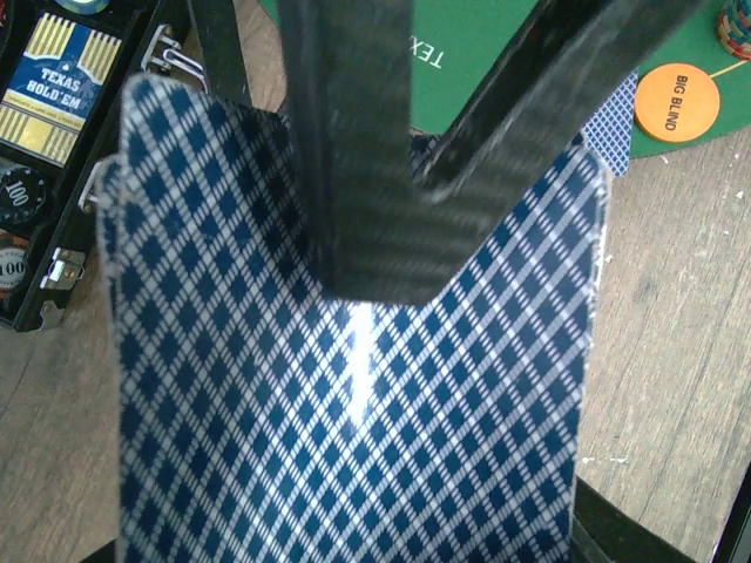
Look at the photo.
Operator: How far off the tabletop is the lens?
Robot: Roughly 11.3 in.
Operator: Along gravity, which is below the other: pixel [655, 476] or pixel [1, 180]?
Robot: Pixel [655, 476].
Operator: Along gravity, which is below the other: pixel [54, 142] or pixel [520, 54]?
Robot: Pixel [54, 142].
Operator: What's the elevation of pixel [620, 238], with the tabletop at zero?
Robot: Roughly 0.0 in.
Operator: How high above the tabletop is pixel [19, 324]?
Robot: Roughly 1.3 in.
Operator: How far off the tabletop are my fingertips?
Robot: Roughly 7.4 in.
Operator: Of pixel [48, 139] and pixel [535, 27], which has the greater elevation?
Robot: Pixel [535, 27].
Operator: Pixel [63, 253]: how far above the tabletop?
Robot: Roughly 1.1 in.
